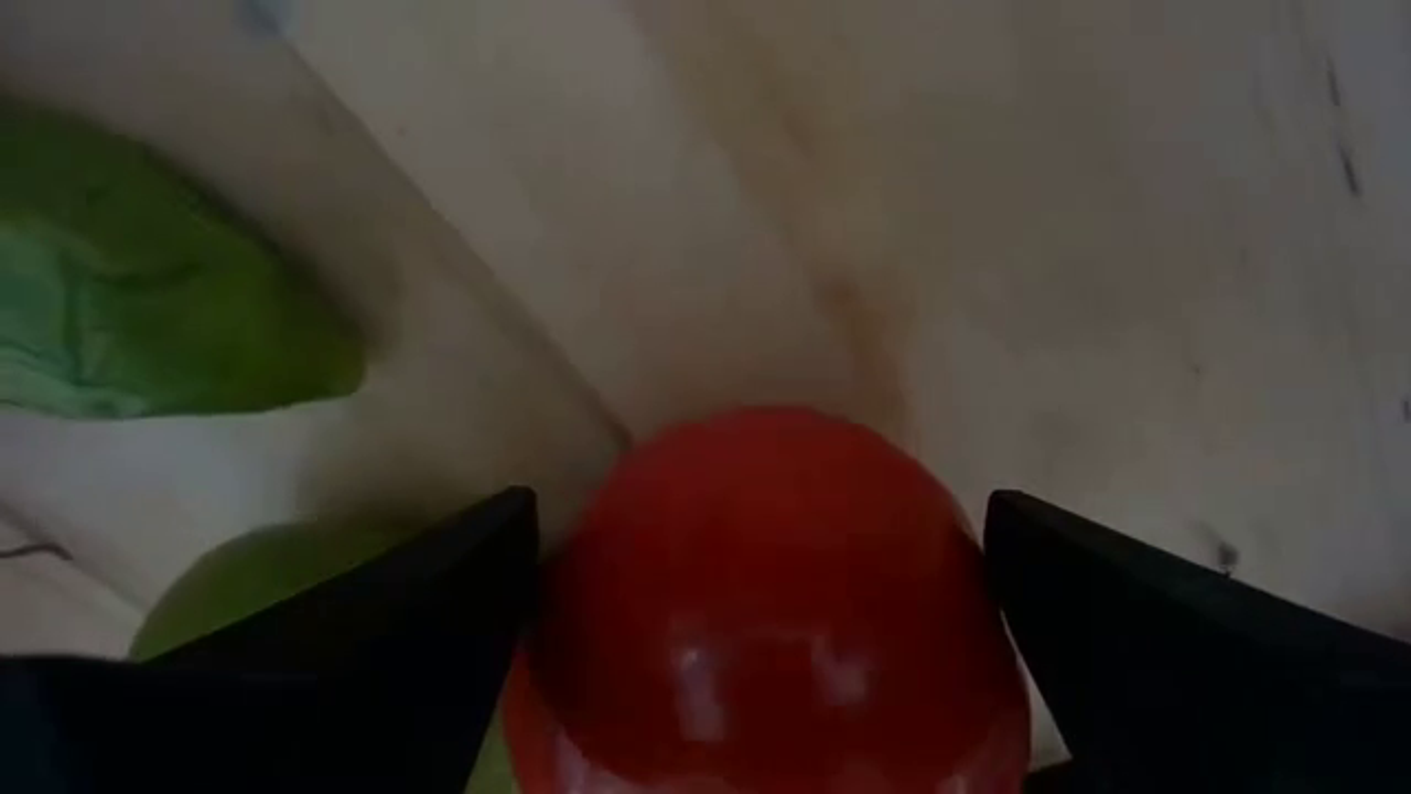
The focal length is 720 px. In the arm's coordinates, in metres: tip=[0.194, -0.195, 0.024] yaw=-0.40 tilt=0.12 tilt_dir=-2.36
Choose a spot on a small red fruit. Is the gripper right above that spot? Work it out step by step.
Small red fruit: pixel (759, 596)
Where the gripper would land: (776, 528)
Error right in the image ≈ -0.003 m
Error up in the image ≈ 0.002 m
Image right, in the arm's axes = (cos(yaw), sin(yaw)) = (cos(-0.40), sin(-0.40)) = (0.921, -0.389)
Image up, in the arm's axes = (-sin(yaw), cos(yaw)) = (0.389, 0.921)
Move = error right · image right + error up · image up = -0.003 · (0.921, -0.389) + 0.002 · (0.389, 0.921) = (-0.002, 0.003) m
New position = tip + move = (0.194, -0.195) + (-0.002, 0.003) = (0.192, -0.192) m
Length of the move = √((-0.002)² + 0.003²) = 0.004 m
Lined up (within 0.02 m)? 0.004 < 0.02, so yes
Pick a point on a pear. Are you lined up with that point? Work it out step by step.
Pear: pixel (243, 596)
Where the gripper would land: (776, 528)
Error right in the image ≈ -0.094 m
Error up in the image ≈ -0.020 m
Image right, in the arm's axes = (cos(yaw), sin(yaw)) = (cos(-0.40), sin(-0.40)) = (0.921, -0.389)
Image up, in the arm's axes = (-sin(yaw), cos(yaw)) = (0.389, 0.921)
Move = error right · image right + error up · image up = -0.094 · (0.921, -0.389) + (-0.020) · (0.389, 0.921) = (-0.094, 0.018) m
New position = tip + move = (0.194, -0.195) + (-0.094, 0.018) = (0.100, -0.177) m
Length of the move = √((-0.094)² + 0.018²) = 0.096 m
Lined up (within 0.02 m)? 0.096 ≥ 0.02, so no
